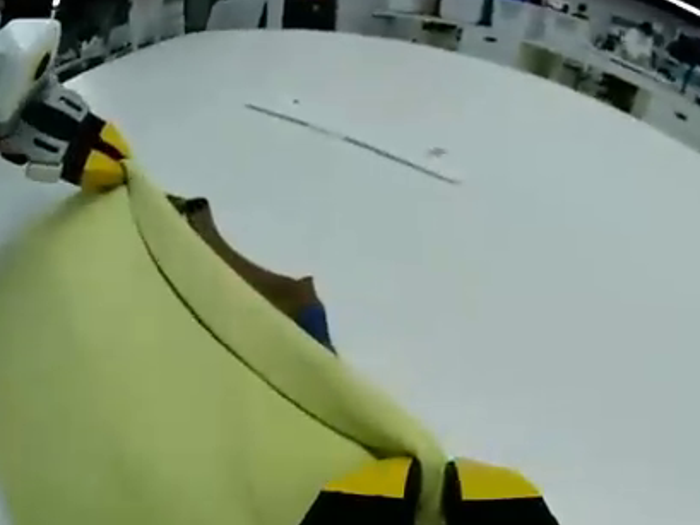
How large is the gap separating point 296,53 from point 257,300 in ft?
2.264

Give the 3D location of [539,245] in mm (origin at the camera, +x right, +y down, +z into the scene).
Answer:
(121, -13, 211)

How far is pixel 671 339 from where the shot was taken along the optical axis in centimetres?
14.9

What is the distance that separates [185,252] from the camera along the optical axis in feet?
0.606

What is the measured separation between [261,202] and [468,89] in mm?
394

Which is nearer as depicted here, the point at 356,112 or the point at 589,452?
the point at 589,452

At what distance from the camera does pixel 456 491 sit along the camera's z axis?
0.259ft

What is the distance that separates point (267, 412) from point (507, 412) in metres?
0.098

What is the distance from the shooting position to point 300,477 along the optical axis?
11.1 centimetres

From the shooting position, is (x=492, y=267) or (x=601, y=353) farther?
(x=492, y=267)

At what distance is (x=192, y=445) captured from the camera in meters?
0.119

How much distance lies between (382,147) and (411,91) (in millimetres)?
202

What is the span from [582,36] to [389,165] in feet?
6.867

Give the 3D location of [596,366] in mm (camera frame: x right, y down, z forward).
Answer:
(119, 51, 143)

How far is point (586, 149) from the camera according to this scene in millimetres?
345

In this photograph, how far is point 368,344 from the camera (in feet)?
0.523

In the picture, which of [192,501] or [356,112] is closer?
[192,501]

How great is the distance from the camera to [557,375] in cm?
14.1

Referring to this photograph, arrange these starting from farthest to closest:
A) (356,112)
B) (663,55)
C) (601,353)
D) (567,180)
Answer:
(663,55) > (356,112) > (567,180) > (601,353)

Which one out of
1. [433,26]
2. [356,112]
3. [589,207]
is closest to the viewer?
[589,207]

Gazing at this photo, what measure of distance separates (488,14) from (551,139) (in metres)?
2.107

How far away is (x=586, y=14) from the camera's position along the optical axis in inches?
147.99

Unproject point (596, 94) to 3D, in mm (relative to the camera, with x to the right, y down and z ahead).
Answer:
(2862, -2170, 3348)
